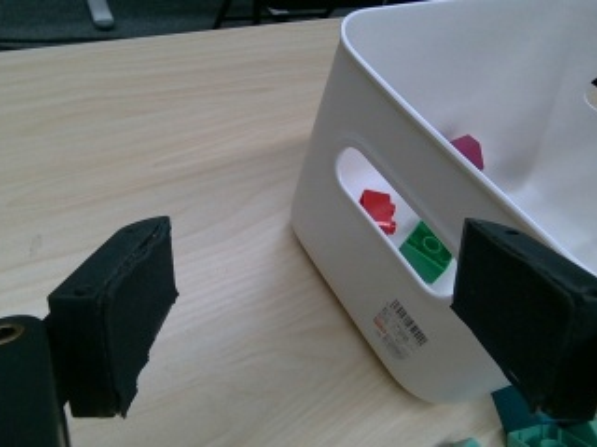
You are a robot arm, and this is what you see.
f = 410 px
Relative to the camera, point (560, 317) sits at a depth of 66 millimetres.
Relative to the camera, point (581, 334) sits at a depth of 64 millimetres.
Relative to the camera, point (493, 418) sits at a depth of 247 millimetres.
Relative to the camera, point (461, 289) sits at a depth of 94 millimetres.
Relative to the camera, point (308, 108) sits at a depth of 392 millimetres.
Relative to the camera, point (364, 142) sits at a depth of 185 millimetres.
